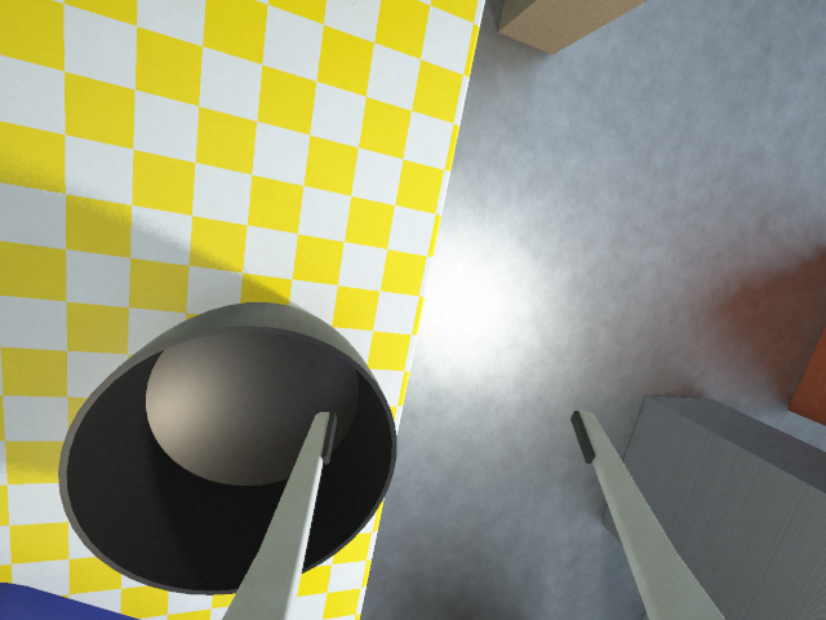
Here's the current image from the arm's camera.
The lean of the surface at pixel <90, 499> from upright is 1°.
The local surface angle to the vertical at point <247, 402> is 90°.
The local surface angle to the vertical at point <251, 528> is 5°.
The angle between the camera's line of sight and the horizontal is 67°.
